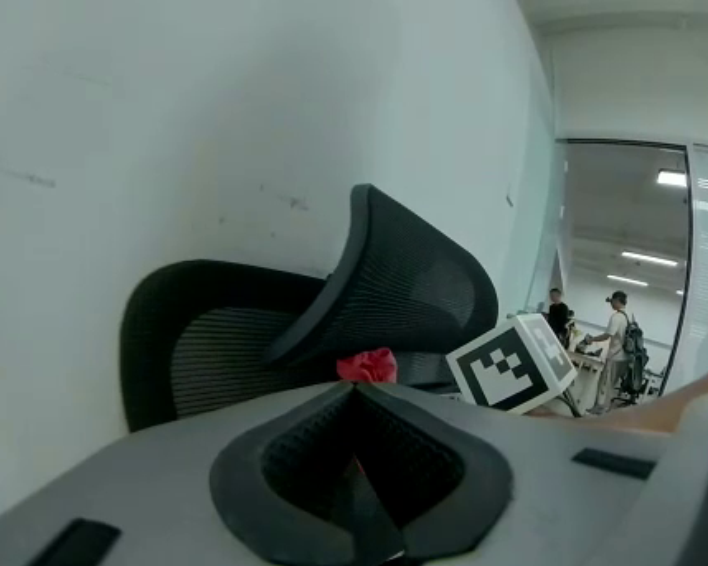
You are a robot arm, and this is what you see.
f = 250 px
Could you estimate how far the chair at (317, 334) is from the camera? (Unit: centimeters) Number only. 14
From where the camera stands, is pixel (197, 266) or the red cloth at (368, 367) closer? pixel (197, 266)
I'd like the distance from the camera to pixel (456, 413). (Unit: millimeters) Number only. 81
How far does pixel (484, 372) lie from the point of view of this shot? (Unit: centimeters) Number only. 17
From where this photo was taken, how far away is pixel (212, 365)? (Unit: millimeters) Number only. 186
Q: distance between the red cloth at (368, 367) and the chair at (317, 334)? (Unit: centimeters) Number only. 14
